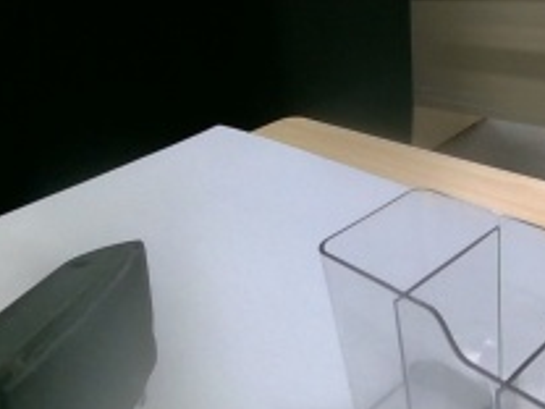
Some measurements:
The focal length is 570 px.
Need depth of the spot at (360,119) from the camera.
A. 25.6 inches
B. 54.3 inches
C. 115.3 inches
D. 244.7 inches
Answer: B.
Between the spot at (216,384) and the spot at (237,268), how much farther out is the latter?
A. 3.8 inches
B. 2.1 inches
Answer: A.
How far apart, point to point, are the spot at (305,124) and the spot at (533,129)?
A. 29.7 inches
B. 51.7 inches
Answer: B.
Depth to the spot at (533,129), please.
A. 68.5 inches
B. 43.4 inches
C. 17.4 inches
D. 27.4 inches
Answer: A.
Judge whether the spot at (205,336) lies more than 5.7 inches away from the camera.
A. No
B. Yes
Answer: B.
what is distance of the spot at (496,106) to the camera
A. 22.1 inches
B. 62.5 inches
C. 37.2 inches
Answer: B.
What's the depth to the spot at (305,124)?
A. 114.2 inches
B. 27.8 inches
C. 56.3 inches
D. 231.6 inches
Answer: B.
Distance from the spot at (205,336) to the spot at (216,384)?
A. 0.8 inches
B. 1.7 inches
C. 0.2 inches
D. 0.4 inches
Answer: B.
